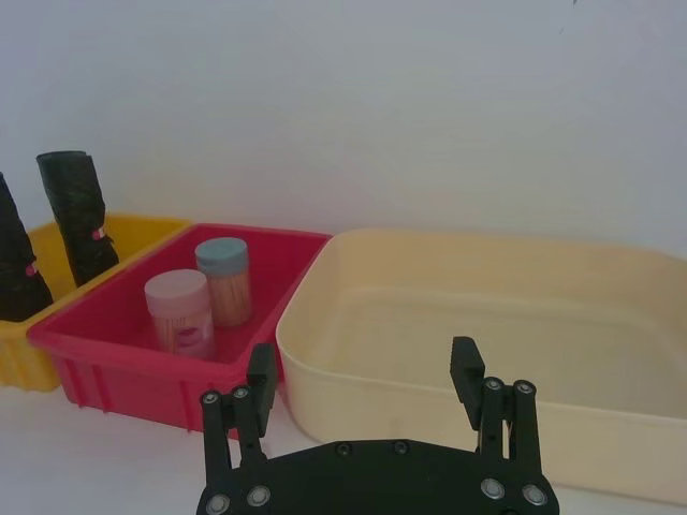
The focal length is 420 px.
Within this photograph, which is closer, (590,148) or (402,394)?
(402,394)

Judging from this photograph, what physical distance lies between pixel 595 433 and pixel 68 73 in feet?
2.16

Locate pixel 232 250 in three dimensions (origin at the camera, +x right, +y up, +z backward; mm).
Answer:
(-108, 7, -403)

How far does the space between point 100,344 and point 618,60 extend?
51.3cm

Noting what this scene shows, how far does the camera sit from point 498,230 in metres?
0.50

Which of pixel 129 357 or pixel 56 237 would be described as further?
pixel 56 237

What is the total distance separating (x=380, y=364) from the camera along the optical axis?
38.7cm

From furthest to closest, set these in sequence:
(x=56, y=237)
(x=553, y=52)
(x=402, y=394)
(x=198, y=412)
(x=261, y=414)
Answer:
(x=56, y=237) > (x=553, y=52) > (x=198, y=412) > (x=402, y=394) > (x=261, y=414)

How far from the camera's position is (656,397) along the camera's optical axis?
1.145 ft

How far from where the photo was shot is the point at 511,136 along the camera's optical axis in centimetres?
45.3

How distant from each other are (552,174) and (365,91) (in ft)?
0.74

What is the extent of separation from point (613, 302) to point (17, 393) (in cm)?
57.2

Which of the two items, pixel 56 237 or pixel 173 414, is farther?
pixel 56 237

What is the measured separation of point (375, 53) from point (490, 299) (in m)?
0.30

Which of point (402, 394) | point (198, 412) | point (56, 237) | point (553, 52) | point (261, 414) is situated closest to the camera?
point (261, 414)

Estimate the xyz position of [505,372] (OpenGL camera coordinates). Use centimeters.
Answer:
(14.2, -10.3, -37.5)

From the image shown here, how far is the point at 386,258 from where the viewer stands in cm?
48.0

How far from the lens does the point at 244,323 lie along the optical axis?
429 millimetres

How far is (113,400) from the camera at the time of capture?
32.0 centimetres

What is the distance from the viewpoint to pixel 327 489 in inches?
4.04

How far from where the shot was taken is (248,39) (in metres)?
0.47

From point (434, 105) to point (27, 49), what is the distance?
50.5 cm

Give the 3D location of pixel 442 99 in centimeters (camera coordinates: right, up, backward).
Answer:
(10.4, 17.0, -45.1)
